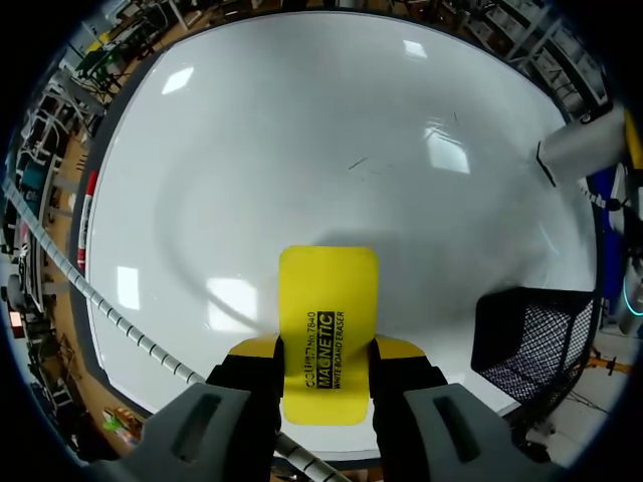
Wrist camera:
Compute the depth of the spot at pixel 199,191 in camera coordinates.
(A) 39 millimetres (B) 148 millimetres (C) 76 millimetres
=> (B) 148 millimetres
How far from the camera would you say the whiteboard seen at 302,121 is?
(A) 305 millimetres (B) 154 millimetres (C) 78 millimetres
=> (B) 154 millimetres
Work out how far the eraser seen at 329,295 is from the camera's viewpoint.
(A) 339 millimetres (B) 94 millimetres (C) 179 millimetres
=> (B) 94 millimetres
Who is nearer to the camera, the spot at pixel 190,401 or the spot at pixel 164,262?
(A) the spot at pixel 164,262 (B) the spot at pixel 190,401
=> (B) the spot at pixel 190,401
